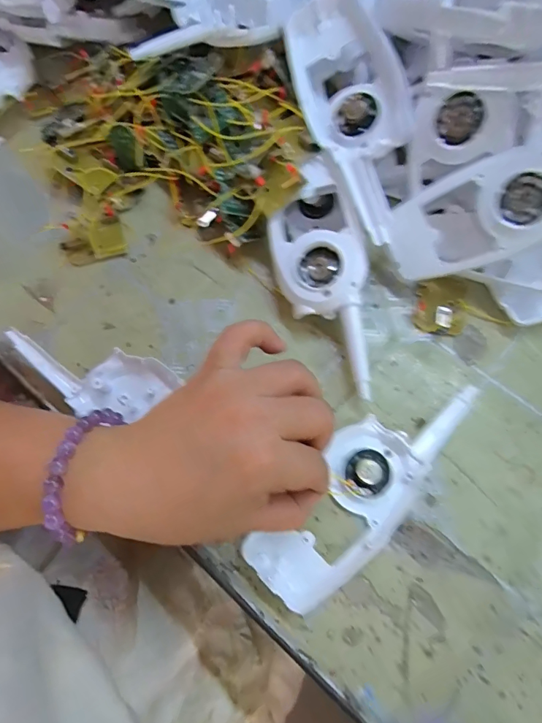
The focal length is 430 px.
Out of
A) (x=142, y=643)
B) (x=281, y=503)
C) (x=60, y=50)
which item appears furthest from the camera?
(x=60, y=50)

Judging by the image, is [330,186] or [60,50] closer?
[330,186]

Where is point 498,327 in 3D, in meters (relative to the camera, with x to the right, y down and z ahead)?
(0.154, -0.023, 0.292)

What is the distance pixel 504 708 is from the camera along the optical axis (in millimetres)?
224

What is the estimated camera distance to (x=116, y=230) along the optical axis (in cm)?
32.5

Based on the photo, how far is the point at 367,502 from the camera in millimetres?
254

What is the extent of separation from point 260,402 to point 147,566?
0.210m

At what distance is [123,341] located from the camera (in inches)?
11.85

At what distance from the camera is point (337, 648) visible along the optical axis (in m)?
0.236

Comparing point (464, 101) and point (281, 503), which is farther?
point (464, 101)

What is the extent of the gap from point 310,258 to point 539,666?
26.2 cm

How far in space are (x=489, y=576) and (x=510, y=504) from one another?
43 mm

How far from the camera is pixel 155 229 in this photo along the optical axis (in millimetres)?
325

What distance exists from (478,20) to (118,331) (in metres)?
0.278

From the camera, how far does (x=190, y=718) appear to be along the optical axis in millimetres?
301

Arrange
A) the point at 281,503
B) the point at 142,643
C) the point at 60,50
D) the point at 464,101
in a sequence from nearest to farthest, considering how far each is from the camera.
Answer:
the point at 281,503 < the point at 464,101 < the point at 142,643 < the point at 60,50

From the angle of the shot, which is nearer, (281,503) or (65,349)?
(281,503)

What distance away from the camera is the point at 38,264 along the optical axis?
320 millimetres

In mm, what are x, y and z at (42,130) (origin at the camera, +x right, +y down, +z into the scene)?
(-196, -198, 370)

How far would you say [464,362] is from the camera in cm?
28.5

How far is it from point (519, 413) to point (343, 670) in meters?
0.184

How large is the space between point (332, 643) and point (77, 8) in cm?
49.8

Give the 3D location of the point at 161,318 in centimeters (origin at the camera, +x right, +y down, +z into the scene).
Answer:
(-7.8, -3.1, 30.6)
